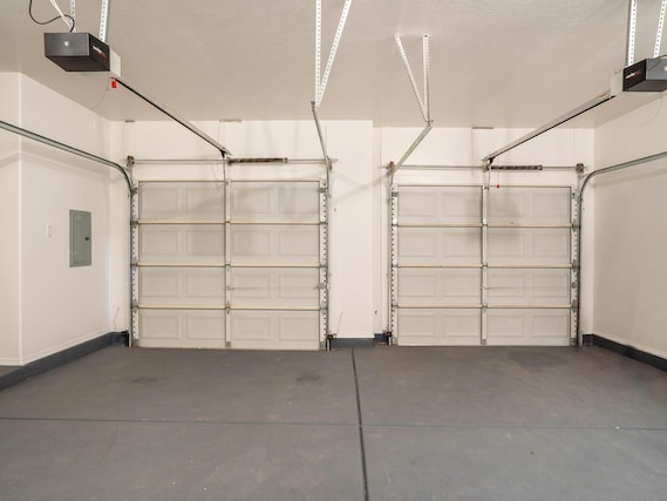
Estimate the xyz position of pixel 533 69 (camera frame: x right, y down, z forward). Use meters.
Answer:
(1.87, -1.68, 3.20)

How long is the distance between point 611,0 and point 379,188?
289cm

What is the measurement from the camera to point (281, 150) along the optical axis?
15.2ft

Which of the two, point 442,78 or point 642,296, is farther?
point 642,296

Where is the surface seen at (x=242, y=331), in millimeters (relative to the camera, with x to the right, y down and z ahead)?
(-1215, 1078, 4649)

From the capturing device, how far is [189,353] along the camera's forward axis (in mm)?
4426

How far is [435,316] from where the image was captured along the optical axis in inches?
186

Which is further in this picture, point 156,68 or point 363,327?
point 363,327

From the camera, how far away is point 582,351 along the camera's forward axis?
14.5ft

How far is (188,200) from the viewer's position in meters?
4.68

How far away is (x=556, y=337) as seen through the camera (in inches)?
185

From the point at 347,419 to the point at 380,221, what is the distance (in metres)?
2.75

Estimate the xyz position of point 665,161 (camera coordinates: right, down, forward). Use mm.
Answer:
(3618, -971, 3717)

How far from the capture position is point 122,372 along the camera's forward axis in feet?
12.2

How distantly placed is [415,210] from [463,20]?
2.48 m

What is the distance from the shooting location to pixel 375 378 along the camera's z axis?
11.6 feet

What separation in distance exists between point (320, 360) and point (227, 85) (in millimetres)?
3200

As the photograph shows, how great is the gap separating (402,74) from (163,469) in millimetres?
3648

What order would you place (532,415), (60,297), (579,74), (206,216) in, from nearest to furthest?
(532,415), (579,74), (60,297), (206,216)

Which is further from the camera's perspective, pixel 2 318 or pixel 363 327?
pixel 363 327

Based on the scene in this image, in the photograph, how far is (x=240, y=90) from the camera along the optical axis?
147 inches

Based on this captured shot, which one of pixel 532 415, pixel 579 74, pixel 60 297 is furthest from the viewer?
pixel 60 297

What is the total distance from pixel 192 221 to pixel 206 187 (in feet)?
1.61
